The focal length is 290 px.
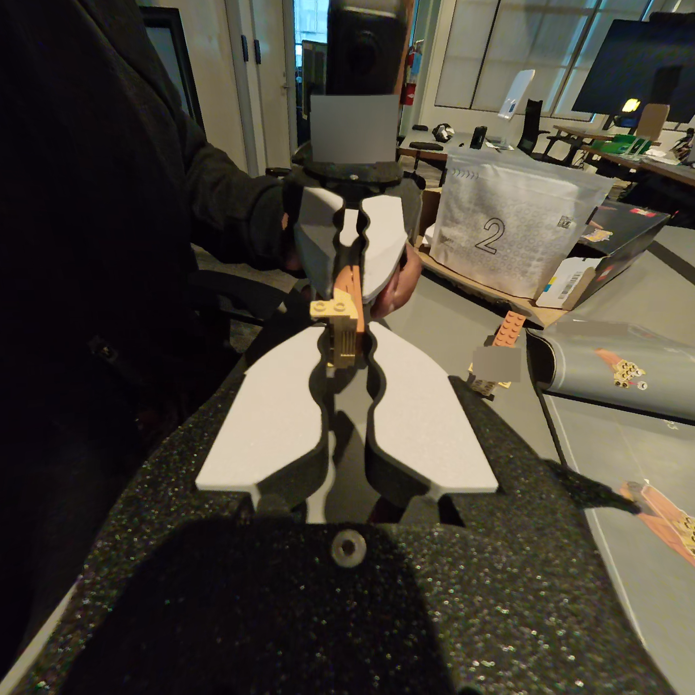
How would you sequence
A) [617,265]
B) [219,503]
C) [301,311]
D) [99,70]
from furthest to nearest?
[617,265], [301,311], [99,70], [219,503]

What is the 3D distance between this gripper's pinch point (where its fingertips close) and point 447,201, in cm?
33.1

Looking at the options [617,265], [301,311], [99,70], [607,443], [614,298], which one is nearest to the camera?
[99,70]

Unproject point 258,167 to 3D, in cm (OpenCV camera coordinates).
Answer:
(-90.6, -182.4, 296.0)

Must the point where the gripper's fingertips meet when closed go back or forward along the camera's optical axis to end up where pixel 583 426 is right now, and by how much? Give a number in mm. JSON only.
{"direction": "forward", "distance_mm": 86}

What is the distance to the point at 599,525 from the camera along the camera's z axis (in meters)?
0.177

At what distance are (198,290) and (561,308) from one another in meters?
0.509

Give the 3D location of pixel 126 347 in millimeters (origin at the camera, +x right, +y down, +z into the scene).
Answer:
(-150, 0, 198)

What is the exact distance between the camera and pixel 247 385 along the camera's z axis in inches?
3.54

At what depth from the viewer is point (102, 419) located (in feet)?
0.571

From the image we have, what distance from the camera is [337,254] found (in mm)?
155

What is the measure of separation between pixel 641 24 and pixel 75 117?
633.4 centimetres

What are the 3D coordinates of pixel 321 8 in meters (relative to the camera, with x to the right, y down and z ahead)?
(-0.318, -4.171, 3.588)

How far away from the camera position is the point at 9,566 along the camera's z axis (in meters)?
0.131

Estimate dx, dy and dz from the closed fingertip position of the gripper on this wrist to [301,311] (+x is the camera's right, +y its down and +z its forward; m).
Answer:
(-0.051, -0.030, 0.180)

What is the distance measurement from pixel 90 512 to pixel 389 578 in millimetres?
197

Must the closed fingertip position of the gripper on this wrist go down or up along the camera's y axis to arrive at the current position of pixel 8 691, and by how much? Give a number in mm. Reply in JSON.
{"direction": "down", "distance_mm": 147}

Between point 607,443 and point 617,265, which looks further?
point 617,265

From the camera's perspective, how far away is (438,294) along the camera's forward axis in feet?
1.220

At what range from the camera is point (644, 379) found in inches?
9.04

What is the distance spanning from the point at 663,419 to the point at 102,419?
41.1 cm

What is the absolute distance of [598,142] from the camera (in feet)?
9.644

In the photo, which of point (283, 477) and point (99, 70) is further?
point (99, 70)

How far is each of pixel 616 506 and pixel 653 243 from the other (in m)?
0.741

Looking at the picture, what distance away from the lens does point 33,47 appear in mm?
142

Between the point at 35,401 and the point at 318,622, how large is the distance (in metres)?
0.177

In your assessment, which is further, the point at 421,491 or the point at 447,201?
the point at 447,201
